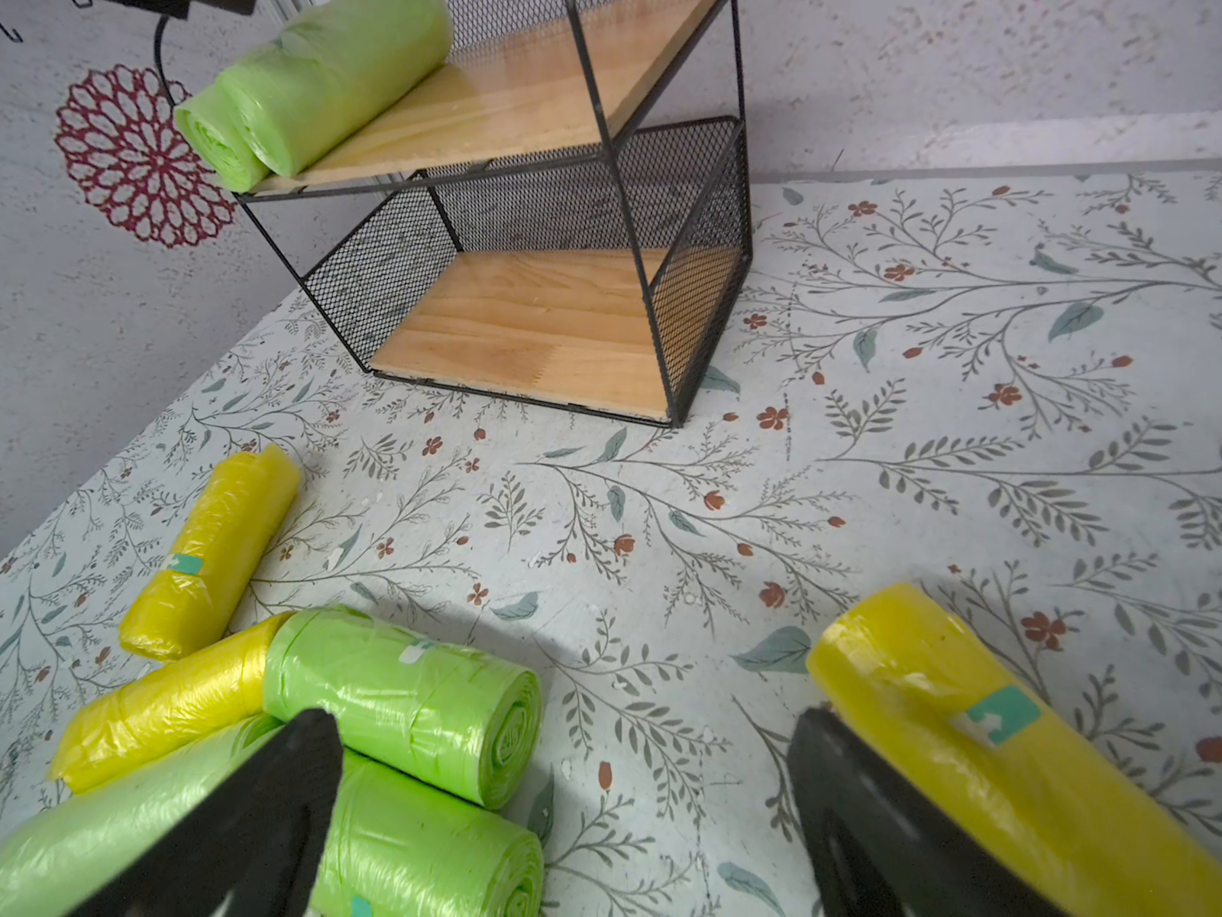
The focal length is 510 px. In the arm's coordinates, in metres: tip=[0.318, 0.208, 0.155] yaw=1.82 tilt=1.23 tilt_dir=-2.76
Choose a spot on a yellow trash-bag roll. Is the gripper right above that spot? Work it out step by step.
Yellow trash-bag roll: at (179, 616)
Going straight down, the gripper lands at: (693, 852)
Gap right in the picture ~ -0.283 m
Gap up in the picture ~ 0.109 m
Picture right, in the arm's axes = (cos(yaw), sin(yaw)) = (cos(1.82), sin(1.82)) = (-0.247, 0.969)
Picture up, in the arm's axes = (-sin(yaw), cos(yaw)) = (-0.969, -0.247)
Move = gap right * picture right + gap up * picture up = -0.283 * (-0.247, 0.969) + 0.109 * (-0.969, -0.247) = (-0.036, -0.301) m
New position = tip + move = (0.318, 0.208) + (-0.036, -0.301) = (0.282, -0.093) m
Length of the move = sqrt((-0.036)**2 + (-0.301)**2) = 0.303 m
Lined up (within 0.02 m)? 0.303 >= 0.02, so no
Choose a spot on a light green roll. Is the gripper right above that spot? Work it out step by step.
Light green roll: at (205, 116)
Going straight down, the gripper lands at: (693, 852)
Gap right in the picture ~ -0.201 m
Gap up in the picture ~ 0.307 m
Picture right, in the arm's axes = (cos(yaw), sin(yaw)) = (cos(1.82), sin(1.82)) = (-0.247, 0.969)
Picture up, in the arm's axes = (-sin(yaw), cos(yaw)) = (-0.969, -0.247)
Move = gap right * picture right + gap up * picture up = -0.201 * (-0.247, 0.969) + 0.307 * (-0.969, -0.247) = (-0.248, -0.271) m
New position = tip + move = (0.318, 0.208) + (-0.248, -0.271) = (0.070, -0.063) m
Length of the move = sqrt((-0.248)**2 + (-0.271)**2) = 0.367 m
Lined up (within 0.02 m)? 0.367 >= 0.02, so no
